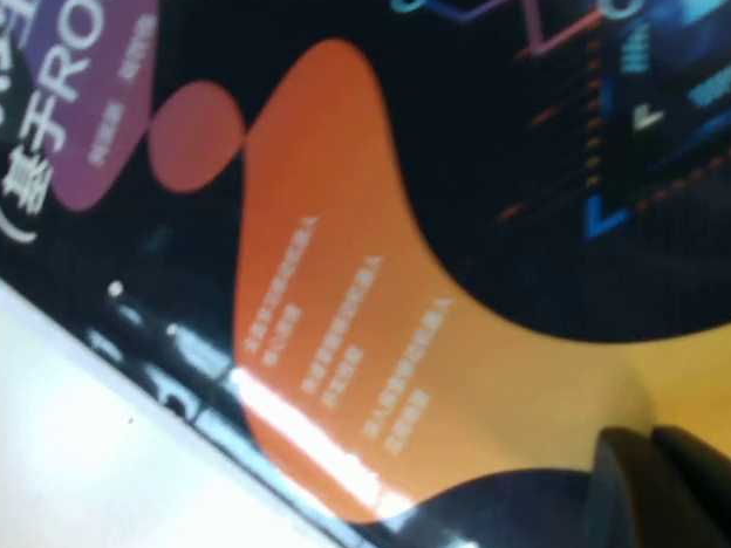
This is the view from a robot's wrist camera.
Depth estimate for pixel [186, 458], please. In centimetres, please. 24.6 centimetres
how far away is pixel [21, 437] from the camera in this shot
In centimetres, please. 27.5 centimetres
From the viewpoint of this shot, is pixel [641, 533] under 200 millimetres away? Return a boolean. True
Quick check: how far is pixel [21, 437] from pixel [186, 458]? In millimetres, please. 76 millimetres
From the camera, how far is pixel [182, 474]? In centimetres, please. 24.7 centimetres
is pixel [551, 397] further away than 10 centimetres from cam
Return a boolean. True
